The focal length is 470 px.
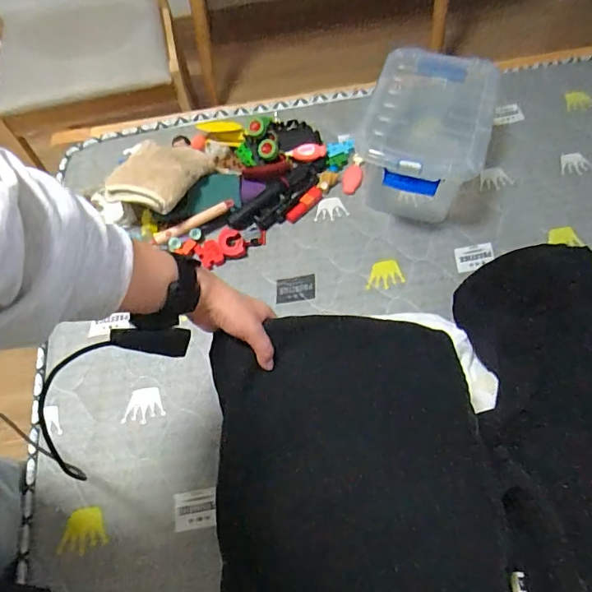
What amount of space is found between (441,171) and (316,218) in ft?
0.78

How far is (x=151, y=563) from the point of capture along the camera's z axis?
2.033ft

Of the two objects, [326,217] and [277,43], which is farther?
[277,43]

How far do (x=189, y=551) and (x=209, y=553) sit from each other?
0.089ft

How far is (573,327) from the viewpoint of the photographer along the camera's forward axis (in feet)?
2.19

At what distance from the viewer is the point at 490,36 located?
1.90m

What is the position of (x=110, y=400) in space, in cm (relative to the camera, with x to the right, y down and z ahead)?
(-29.1, 16.3, 73.0)

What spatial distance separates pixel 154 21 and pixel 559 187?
122.1 cm

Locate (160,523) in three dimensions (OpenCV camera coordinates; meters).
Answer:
(-0.187, 0.314, 0.643)

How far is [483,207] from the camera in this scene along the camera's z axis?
0.85 m

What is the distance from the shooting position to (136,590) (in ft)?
1.99

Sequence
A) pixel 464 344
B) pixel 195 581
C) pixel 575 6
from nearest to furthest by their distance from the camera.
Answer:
pixel 195 581
pixel 464 344
pixel 575 6

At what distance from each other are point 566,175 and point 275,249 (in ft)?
1.79

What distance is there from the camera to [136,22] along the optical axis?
55.34 inches

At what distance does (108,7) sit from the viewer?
137.6cm

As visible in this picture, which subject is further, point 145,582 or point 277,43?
point 277,43

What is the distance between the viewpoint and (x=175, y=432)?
2.298 feet

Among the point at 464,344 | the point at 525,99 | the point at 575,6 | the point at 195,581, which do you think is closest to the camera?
the point at 195,581

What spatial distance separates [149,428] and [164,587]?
21.0 centimetres

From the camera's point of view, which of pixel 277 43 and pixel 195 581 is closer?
pixel 195 581

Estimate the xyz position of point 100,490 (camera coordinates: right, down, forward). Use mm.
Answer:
(-279, 278, 663)

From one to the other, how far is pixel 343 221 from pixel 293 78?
1098 millimetres

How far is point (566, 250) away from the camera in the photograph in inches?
29.98
